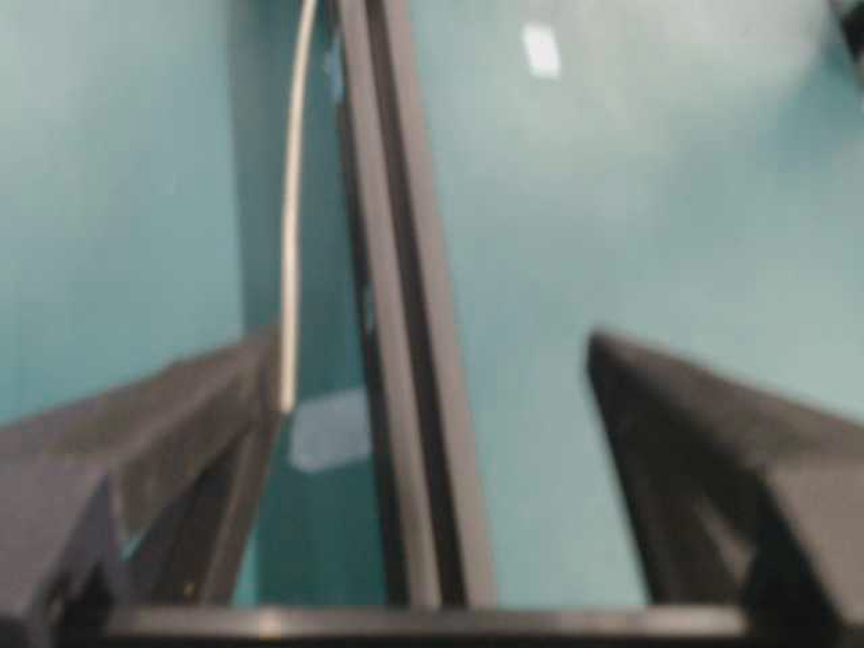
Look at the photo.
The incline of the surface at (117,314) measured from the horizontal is 0 deg.
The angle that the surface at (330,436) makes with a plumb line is 89 deg.
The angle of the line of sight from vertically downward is 28 deg.
